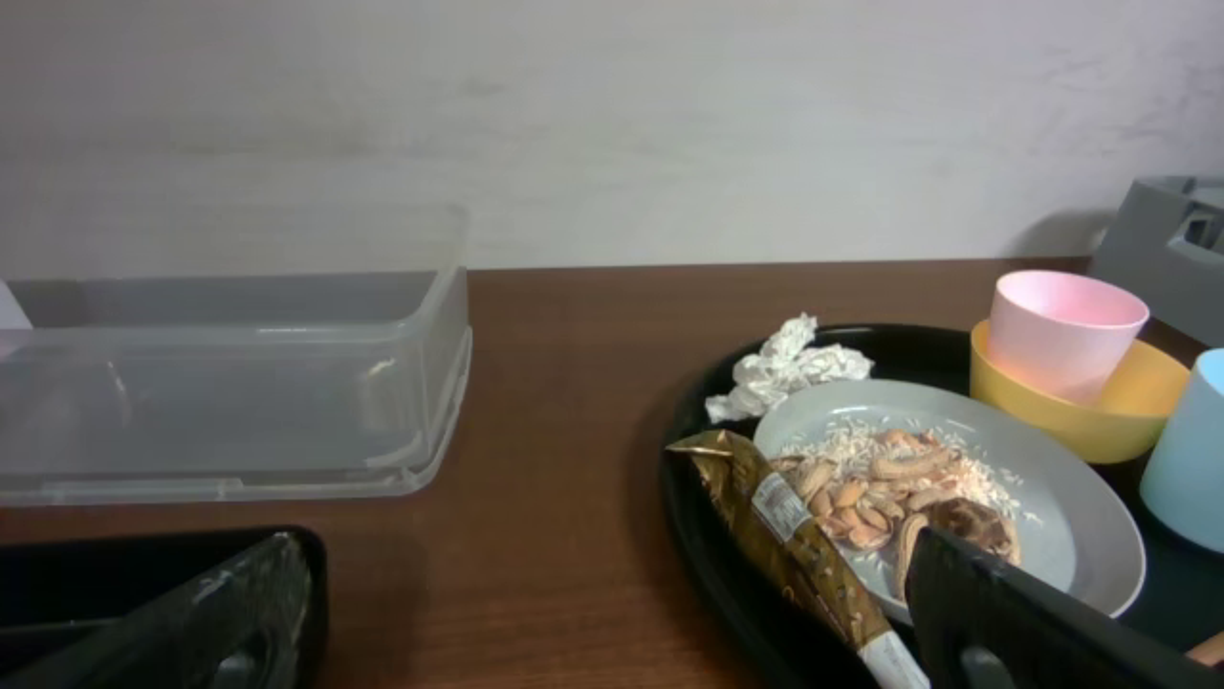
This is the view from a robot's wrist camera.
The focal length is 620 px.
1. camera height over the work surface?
The camera is at 250 mm.
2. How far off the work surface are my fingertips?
The drop is 173 mm.
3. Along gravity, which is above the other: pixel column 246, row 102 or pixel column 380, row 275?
It's pixel column 246, row 102.
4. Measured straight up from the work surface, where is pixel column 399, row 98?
It's 162 mm up.
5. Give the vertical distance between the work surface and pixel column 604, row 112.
It's 150 mm up.
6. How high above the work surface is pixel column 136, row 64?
Its height is 187 mm.
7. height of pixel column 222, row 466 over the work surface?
It's 15 mm up.
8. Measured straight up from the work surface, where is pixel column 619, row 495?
Its height is 0 mm.
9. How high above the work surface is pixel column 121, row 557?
Its height is 32 mm.
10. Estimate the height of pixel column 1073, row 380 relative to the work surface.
It's 56 mm up.
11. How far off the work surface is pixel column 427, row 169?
Its height is 99 mm.
